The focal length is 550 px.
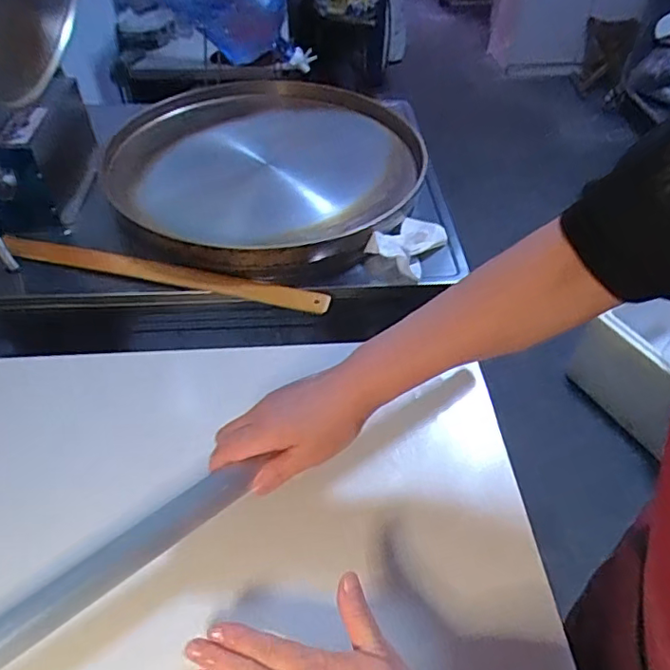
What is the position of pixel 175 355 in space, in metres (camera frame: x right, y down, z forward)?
(-0.184, 0.023, 0.630)

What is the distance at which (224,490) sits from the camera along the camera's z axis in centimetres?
44.5

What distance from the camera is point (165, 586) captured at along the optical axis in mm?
448

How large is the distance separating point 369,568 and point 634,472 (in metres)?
1.444

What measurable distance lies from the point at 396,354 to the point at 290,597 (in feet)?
0.716

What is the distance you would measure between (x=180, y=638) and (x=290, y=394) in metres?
0.206

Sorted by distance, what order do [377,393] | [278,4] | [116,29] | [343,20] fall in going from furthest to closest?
1. [343,20]
2. [116,29]
3. [278,4]
4. [377,393]

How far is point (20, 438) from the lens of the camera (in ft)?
2.006

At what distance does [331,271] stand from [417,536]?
1.598 ft

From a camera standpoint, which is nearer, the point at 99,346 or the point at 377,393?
the point at 377,393

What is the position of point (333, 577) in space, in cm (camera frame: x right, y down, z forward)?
(-0.1, 20.3, 45.8)

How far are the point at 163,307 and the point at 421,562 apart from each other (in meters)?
0.555

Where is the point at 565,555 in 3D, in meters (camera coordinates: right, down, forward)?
(0.651, 0.624, 1.548)

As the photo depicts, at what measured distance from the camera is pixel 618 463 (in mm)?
1612

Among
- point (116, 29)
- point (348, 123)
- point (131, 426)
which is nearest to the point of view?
point (131, 426)

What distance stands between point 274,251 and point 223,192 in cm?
22.7

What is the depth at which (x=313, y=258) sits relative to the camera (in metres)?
0.851

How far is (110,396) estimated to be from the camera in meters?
0.635

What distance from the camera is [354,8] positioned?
214.1 cm

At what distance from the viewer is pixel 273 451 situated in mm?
446

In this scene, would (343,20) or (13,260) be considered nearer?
(13,260)

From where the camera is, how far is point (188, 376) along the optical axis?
2.111 ft
